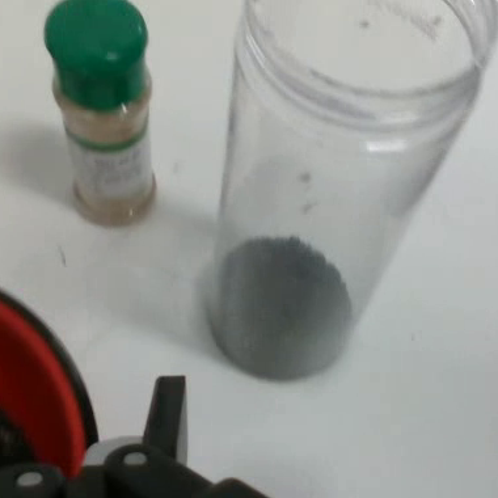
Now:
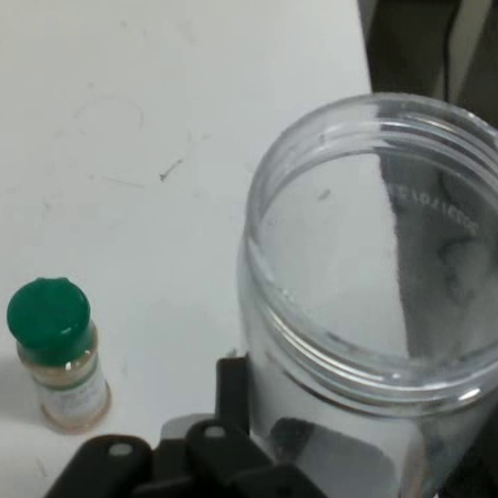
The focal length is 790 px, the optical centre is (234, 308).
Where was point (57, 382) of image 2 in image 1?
[94, 136]
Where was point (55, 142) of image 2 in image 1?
out of view
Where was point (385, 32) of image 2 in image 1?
out of view
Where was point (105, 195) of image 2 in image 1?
out of view
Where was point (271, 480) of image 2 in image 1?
on the gripper
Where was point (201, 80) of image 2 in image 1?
out of view
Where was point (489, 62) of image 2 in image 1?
out of view
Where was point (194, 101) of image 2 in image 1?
out of view
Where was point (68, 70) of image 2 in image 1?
out of view
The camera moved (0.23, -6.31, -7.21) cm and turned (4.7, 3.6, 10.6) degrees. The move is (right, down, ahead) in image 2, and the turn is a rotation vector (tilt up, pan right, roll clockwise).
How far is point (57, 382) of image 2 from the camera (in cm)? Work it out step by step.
Match in image 1: (94, 136)
Lens distortion: small
Corrected for the turn = (94, 136) rotated by (-4.7, -3.6, -10.6) degrees = (21, 234)
Parallax in y = 234 - 382 = -148 px
Pixels from centre = 234 - 308 = -74 px
Depth = (focal length * move down - pixels from centre * move ahead) / parallax = (790 * (-6.31) - (-74) * (-7.21)) / (-148) = (-4984.9 - 533.54) / (-148) = -5518.44 / (-148) = 37.3 cm
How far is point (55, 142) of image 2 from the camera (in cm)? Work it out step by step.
Match in image 1: out of view, so can't triangulate
Depth ~ 53.3 cm
